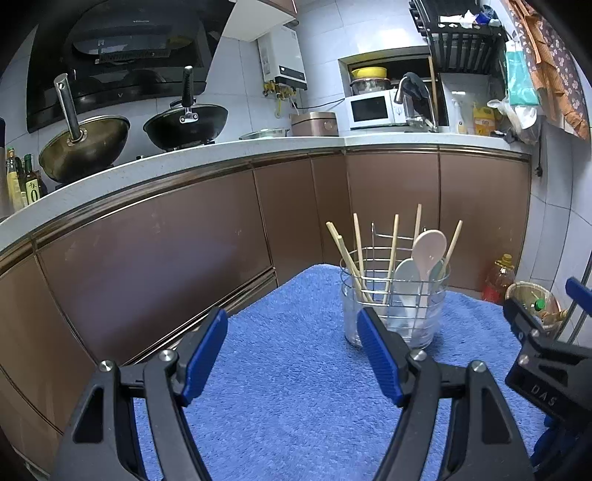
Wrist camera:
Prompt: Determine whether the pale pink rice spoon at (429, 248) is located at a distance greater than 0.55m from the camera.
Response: No

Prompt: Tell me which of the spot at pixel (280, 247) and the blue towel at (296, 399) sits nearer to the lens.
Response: The blue towel at (296, 399)

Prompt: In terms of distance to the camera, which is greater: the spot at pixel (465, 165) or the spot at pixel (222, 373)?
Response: The spot at pixel (465, 165)

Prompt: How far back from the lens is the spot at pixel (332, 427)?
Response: Approximately 0.202m

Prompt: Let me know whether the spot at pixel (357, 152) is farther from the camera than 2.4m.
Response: No

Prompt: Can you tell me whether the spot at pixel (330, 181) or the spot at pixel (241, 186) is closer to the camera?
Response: The spot at pixel (241, 186)

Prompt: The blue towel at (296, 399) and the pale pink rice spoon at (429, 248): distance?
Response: Approximately 0.253m

